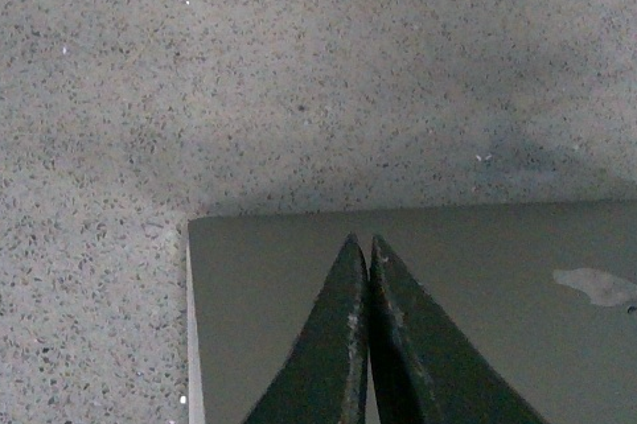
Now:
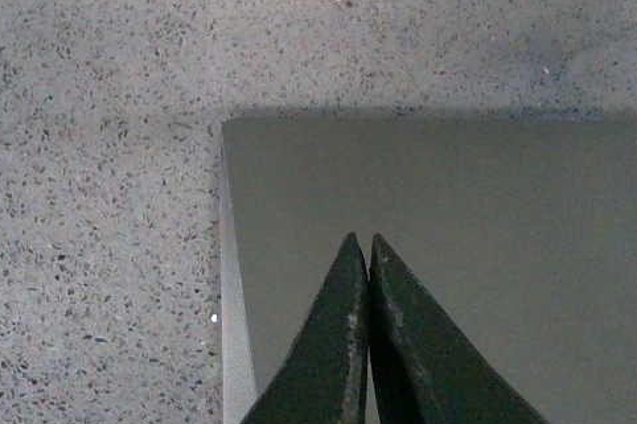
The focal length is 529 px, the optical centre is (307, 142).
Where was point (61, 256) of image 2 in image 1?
[45, 349]
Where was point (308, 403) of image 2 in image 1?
on the gripper
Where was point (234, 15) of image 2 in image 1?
[199, 123]
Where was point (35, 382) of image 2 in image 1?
out of view
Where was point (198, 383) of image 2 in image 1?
out of view
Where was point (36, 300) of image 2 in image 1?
[22, 391]
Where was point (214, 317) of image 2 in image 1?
[183, 399]
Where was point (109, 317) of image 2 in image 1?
[87, 404]
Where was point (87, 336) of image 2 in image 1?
[68, 422]
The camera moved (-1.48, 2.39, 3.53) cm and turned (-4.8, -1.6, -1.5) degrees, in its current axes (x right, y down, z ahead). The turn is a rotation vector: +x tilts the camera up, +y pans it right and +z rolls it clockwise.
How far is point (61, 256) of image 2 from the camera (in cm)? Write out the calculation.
Match in image 1: (45, 349)
Lens distortion: small
With the camera's turn undone = (45, 349) rotated by (4.8, 1.6, 1.5) degrees = (66, 291)
Disparity in y = 291 - 256 = 35 px
Pixels from centre = 291 - 142 = 149 px
Depth = (focal length * move down - pixels from centre * move ahead) / disparity = (529 * 2.39 - 149 * 3.53) / 35 = (1264.31 - 525.97) / 35 = 738.34 / 35 = 21.1 cm
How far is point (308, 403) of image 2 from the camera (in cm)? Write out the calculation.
Match in image 1: it moves with the camera, so can't triangulate
Depth ≈ 6.1 cm
